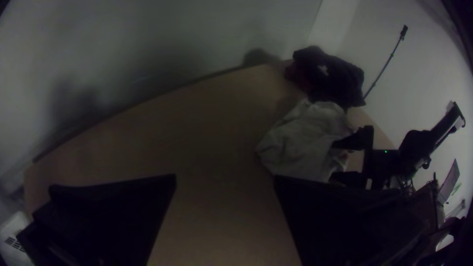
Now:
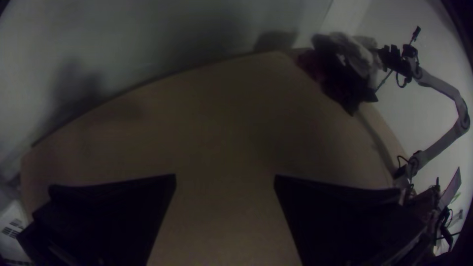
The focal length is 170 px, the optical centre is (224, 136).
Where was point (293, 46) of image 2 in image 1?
[282, 58]
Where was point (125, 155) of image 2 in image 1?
[124, 167]
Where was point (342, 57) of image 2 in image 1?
[324, 67]
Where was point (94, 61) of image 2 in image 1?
[92, 79]
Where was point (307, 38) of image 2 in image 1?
[292, 51]
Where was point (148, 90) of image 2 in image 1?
[143, 107]
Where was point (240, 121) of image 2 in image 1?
[229, 134]
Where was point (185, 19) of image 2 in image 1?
[176, 38]
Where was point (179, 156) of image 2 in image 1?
[173, 167]
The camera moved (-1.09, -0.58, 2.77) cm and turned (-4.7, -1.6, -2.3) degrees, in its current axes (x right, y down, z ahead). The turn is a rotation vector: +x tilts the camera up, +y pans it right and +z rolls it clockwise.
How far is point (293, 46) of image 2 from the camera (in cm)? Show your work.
Same point in image 1: (282, 58)
Lens distortion: too large to triangulate
Depth ~ 82.5 cm
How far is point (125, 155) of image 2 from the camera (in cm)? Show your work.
Same point in image 1: (124, 167)
Lens distortion: too large to triangulate
Depth ~ 27.2 cm
